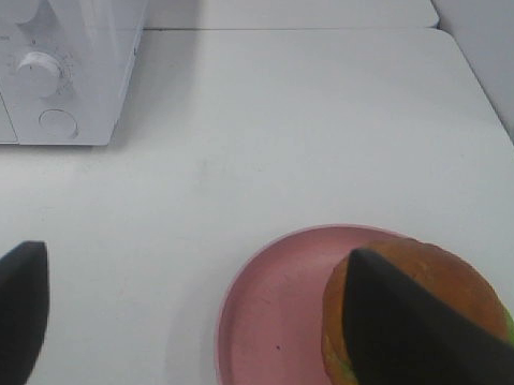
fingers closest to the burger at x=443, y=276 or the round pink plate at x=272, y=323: burger
